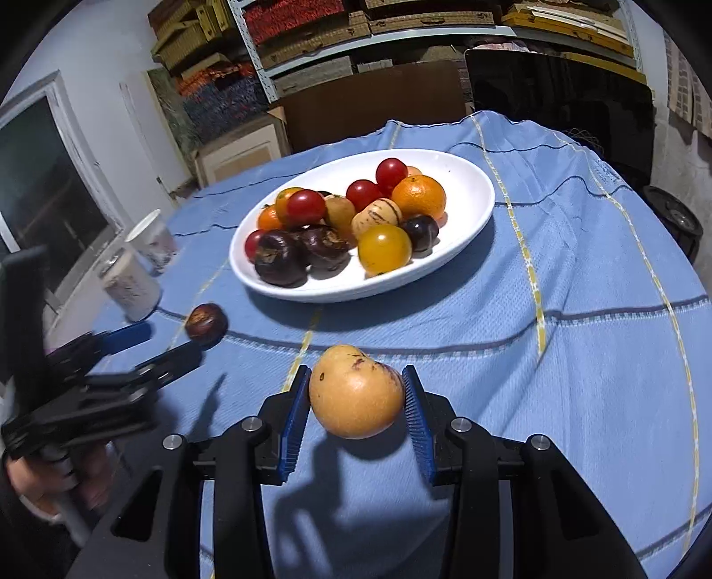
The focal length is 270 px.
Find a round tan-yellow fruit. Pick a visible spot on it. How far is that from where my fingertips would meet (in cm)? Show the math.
Where the fingertips would meet: pixel (360, 379), depth ≈ 12.9 cm
Round tan-yellow fruit: pixel (356, 392), depth ≈ 9.8 cm
Forward = object depth − fingertip depth = 9.8 − 12.9 = -3.1 cm
Right of the fingertips ≈ -0.2 cm
Down from the fingertips ≈ -0.3 cm
Distance = √(forward² + right² + down²) = √((-3.1)² + (-0.2)² + (-0.3)²) = 3.1 cm
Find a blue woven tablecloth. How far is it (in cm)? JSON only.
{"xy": [579, 356], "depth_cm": 12.3}
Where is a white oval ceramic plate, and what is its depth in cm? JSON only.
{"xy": [463, 178], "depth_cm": 24.9}
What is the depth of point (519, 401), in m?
0.114
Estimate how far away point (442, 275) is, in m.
0.199
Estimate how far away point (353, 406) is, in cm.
9.7
